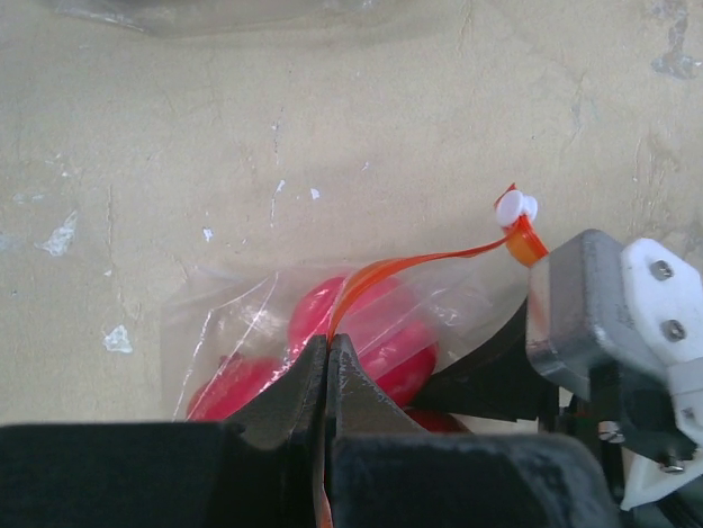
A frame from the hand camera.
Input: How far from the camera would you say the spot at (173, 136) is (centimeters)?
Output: It's roughly 26.9 centimeters from the lens.
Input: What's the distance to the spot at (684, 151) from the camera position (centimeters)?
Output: It's roughly 30.7 centimeters from the lens.
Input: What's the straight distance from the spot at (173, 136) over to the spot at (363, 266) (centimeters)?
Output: Looks like 14.2 centimeters.
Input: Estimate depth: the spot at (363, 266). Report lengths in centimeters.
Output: I'd estimate 28.2 centimeters.
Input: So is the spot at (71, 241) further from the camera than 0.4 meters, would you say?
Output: no
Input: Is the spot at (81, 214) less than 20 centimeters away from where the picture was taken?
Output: no
